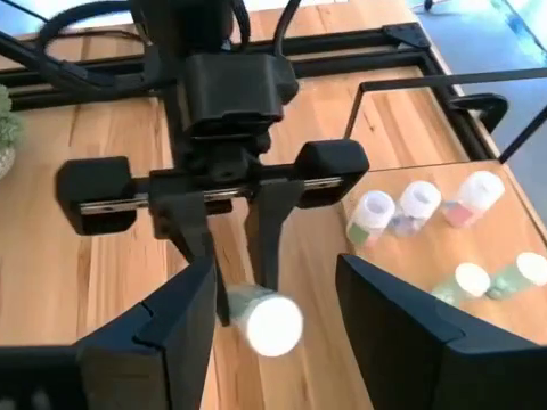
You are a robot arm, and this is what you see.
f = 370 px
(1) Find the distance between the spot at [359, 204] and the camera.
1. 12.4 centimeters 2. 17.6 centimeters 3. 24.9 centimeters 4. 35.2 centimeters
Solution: 4
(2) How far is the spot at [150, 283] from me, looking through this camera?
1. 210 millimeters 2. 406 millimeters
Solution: 2
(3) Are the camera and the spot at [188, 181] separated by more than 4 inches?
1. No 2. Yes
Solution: 2
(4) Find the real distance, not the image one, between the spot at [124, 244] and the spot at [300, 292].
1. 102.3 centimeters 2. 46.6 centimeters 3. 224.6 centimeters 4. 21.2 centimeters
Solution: 4
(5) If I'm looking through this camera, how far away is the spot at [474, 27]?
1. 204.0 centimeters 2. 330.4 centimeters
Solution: 1
